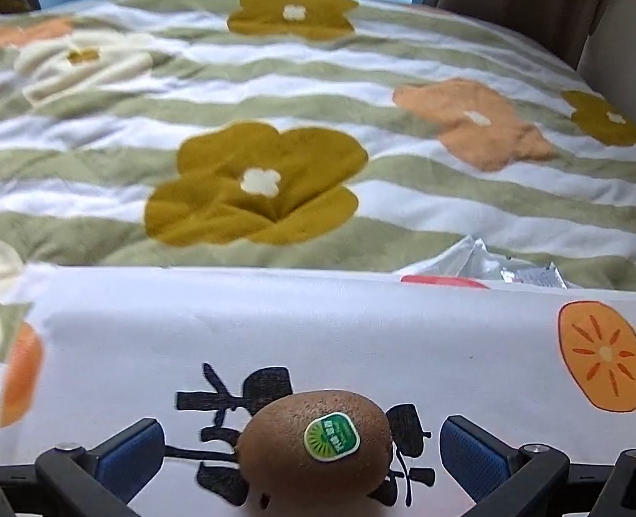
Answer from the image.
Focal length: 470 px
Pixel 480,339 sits 25.6 cm from the camera.
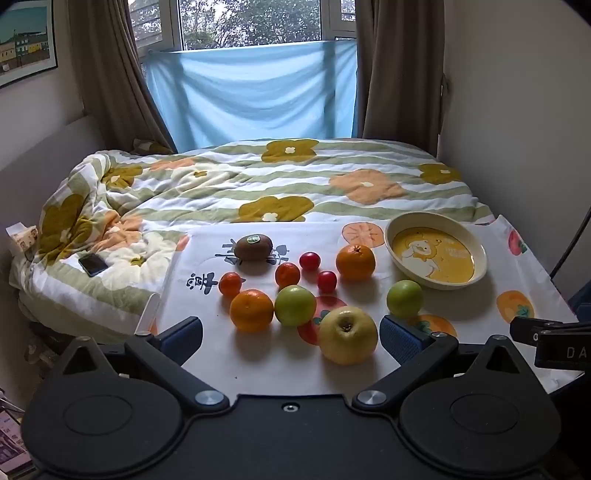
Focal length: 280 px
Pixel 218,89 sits 144.2 cm from the camera.
